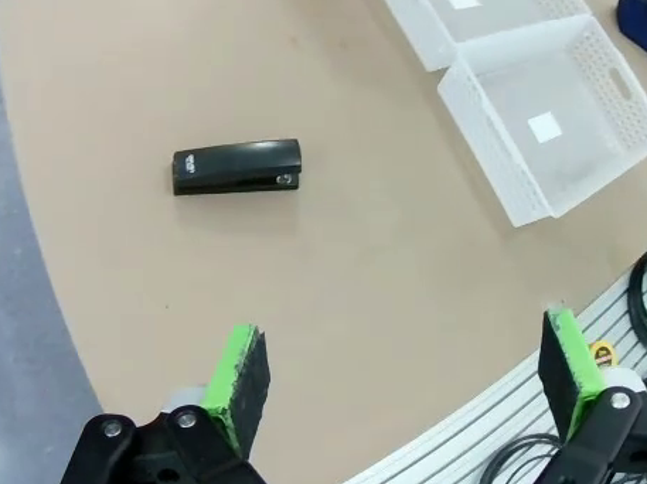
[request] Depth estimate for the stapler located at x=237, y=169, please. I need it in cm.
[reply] approximately 43.1 cm
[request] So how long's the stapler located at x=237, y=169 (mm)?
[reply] approximately 114 mm
